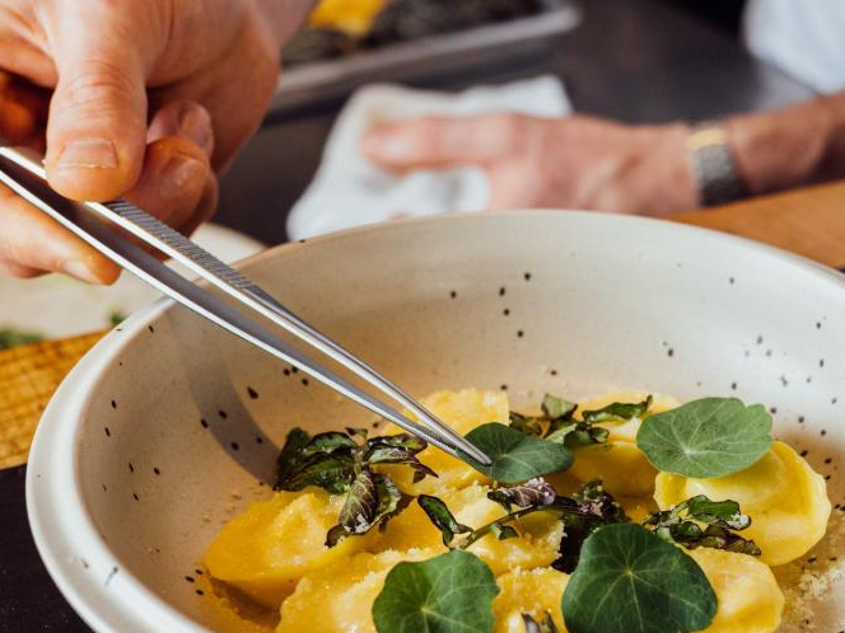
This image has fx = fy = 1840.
Depth estimate for the white cloth napkin near column 418, row 188, please. Give it in centimeters. Roughly is fine. Say it as you would aloud.
Ninety-two centimetres

